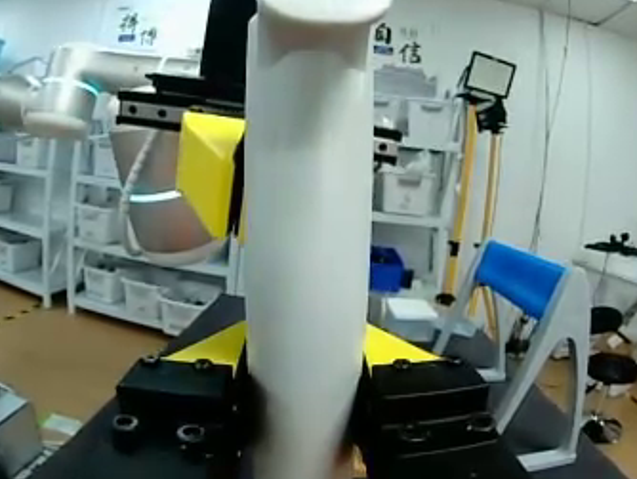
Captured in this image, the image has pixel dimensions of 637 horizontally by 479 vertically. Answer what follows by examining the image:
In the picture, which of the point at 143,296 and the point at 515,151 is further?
the point at 515,151

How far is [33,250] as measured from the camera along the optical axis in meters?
2.683

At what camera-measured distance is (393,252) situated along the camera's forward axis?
2.559m

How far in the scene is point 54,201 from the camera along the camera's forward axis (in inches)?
103.93

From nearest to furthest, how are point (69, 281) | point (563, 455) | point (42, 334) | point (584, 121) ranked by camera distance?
point (563, 455) < point (42, 334) < point (69, 281) < point (584, 121)

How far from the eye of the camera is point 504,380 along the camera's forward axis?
68.1 cm

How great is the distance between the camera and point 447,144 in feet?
6.872

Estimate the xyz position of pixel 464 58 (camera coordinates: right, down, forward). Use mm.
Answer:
(1060, -1259, 2530)

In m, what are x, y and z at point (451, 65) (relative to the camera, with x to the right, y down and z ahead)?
(0.951, -1.195, 2.542)

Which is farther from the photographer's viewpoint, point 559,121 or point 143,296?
point 559,121

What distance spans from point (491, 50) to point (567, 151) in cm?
96.4

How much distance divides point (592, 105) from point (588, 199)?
74.2cm

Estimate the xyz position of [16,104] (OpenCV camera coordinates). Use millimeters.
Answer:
(-609, -247, 606)

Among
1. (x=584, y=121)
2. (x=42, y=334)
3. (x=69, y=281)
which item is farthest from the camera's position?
(x=584, y=121)

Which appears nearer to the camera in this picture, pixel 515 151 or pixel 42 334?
pixel 42 334

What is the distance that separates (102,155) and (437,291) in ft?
7.362

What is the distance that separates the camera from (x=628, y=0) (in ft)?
6.211

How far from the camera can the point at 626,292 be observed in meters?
2.593

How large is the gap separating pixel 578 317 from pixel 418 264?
2376 millimetres

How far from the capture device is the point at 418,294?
7.293 feet

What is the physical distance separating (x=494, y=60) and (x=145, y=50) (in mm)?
2466

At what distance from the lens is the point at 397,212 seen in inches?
84.21

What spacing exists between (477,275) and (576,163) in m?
2.659
